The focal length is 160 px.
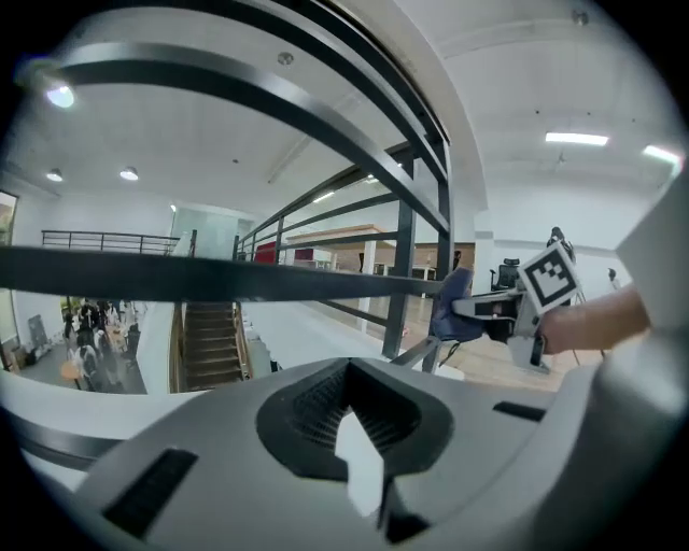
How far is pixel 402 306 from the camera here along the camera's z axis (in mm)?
586

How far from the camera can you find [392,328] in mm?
611

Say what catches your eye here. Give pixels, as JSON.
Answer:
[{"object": "cloth", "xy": [449, 297]}]

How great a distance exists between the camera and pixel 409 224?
0.57m
